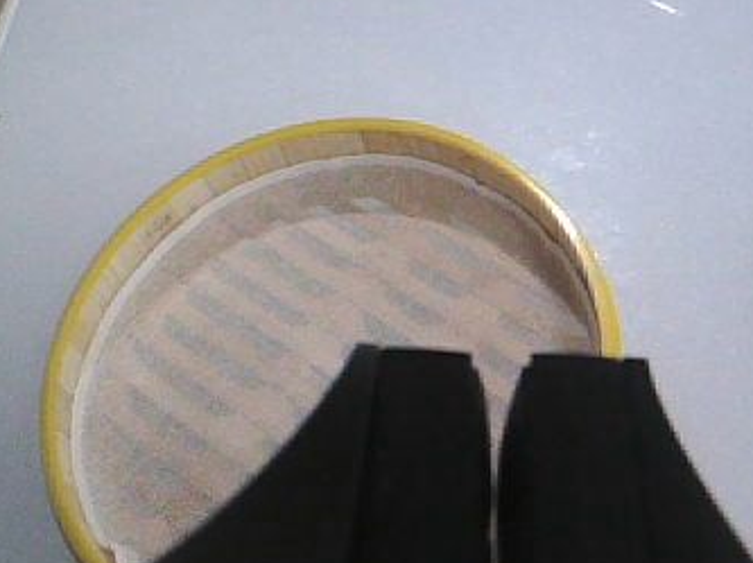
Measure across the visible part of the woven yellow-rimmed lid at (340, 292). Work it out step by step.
Physical span: about 21.1 cm
Endpoints: (43, 423), (552, 199)
Span in the image = sqrt((552 - 43)^2 + (423 - 199)^2) = 556 px
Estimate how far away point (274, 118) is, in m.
0.56
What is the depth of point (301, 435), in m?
0.09
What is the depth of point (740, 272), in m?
0.49
